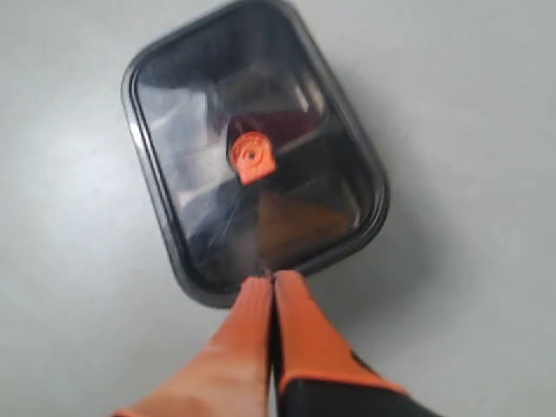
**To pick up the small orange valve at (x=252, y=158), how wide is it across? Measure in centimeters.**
Something like 3cm.

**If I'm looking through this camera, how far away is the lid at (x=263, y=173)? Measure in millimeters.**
293mm.

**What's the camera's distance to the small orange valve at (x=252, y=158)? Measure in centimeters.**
Approximately 30cm.

